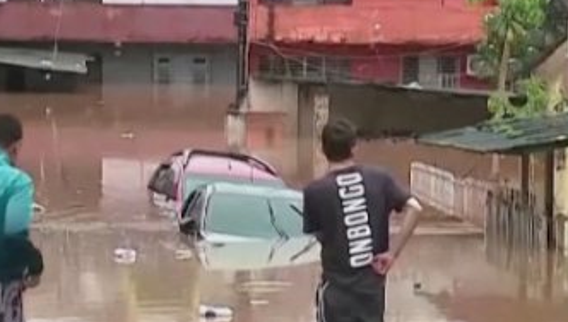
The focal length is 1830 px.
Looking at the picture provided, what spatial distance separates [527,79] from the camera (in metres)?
34.0

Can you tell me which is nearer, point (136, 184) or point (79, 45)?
point (136, 184)

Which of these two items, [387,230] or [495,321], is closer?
[387,230]

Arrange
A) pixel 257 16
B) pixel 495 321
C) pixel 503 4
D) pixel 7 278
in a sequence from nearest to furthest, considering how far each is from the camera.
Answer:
1. pixel 7 278
2. pixel 495 321
3. pixel 503 4
4. pixel 257 16

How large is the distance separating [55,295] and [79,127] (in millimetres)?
19516

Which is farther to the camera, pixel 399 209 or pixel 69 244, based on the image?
pixel 69 244

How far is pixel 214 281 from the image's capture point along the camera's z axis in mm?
18514

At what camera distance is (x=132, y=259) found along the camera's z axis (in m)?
20.2

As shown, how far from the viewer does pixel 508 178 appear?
28.9 m

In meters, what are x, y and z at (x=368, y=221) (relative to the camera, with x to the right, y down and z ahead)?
(0.38, 0.27, 8.31)

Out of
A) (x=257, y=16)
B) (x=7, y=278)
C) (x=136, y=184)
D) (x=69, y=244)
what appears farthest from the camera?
(x=257, y=16)

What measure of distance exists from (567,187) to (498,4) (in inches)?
591

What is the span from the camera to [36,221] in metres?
23.7

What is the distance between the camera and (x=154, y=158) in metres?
31.8

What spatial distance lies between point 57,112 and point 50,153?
7.98 metres

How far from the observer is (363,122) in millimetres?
35418

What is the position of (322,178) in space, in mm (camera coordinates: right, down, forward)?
(177, 83, 8445)

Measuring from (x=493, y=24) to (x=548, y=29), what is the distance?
10.8ft

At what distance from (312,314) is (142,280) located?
8.88 feet

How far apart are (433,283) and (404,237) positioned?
35.5 feet

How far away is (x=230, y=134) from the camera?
35014 millimetres

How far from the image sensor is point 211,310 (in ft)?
54.3

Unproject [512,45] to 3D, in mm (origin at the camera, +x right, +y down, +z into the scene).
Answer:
(4730, -2393, 38109)
